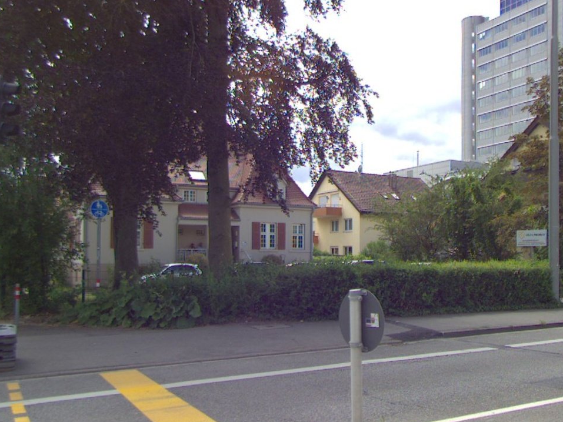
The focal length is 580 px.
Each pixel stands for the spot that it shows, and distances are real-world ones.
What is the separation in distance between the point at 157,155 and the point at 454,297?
8.08 m

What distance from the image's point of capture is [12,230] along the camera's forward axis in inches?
587

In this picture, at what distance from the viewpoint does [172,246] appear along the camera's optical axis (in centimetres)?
3666

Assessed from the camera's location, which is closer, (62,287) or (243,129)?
(62,287)

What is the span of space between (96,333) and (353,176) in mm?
54314

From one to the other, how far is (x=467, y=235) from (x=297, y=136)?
16107mm

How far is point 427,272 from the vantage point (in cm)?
1400

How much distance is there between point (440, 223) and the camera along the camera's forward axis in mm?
33918

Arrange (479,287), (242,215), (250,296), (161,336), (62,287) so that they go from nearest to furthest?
(161,336), (250,296), (62,287), (479,287), (242,215)

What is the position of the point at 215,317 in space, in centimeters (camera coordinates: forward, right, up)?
(1218, -137, -216)

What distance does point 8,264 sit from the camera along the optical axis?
52.4 feet

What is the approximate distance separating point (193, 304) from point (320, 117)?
972 cm

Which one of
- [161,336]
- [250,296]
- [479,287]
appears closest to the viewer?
[161,336]

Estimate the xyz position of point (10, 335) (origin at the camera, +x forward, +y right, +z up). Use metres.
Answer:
(8.21, -3.75, -1.66)

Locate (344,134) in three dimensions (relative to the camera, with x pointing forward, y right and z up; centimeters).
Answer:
(1879, 205, 239)

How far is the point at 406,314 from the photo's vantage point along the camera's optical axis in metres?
12.9

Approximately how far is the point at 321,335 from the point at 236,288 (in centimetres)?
287

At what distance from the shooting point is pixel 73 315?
1361 centimetres

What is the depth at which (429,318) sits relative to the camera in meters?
12.2

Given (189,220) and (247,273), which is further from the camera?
(189,220)

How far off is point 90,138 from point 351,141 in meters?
8.57

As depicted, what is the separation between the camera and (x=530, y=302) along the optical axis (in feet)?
50.4

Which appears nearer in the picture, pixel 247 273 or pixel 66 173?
pixel 247 273
